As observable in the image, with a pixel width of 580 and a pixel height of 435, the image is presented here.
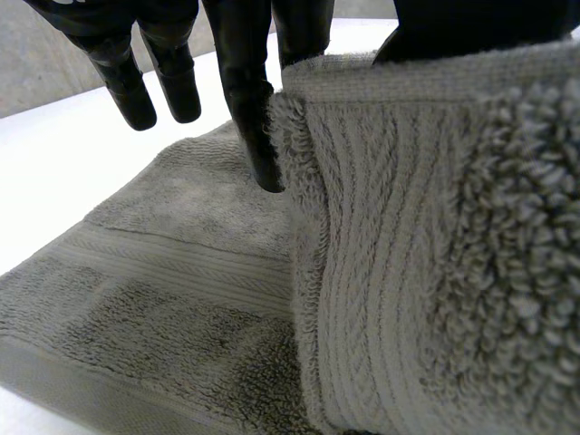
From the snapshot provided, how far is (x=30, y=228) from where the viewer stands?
25.7cm

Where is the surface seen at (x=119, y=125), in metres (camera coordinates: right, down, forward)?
(-0.212, -0.117, 0.437)

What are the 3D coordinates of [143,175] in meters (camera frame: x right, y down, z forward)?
(-0.121, -0.037, 0.291)

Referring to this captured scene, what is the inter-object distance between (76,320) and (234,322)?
8.0 centimetres

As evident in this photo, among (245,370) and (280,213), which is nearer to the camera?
(245,370)

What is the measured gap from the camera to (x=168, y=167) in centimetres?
29.8

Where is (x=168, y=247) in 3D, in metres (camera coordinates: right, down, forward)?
(-0.075, 0.017, 0.217)

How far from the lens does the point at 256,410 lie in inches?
5.15

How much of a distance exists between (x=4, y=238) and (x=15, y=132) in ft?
0.969

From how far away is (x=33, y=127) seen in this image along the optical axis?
0.473 meters

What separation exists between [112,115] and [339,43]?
0.437m

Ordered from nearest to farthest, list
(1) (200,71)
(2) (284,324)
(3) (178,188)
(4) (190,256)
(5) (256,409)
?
(5) (256,409) → (2) (284,324) → (4) (190,256) → (3) (178,188) → (1) (200,71)

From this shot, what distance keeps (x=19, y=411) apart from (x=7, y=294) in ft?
0.250

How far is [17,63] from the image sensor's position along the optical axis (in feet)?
1.723

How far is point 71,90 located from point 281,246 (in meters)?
0.573

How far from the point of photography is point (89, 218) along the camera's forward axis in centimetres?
25.1

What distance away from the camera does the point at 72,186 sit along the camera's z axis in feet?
1.015

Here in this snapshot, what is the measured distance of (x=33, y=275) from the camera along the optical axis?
8.13 inches

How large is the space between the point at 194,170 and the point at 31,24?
0.458 m

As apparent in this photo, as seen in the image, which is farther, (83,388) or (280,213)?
(280,213)

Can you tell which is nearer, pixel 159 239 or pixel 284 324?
pixel 284 324

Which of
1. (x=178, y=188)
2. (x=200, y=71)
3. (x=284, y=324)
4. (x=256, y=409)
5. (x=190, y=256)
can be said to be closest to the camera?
(x=256, y=409)

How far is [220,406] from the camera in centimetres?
13.3
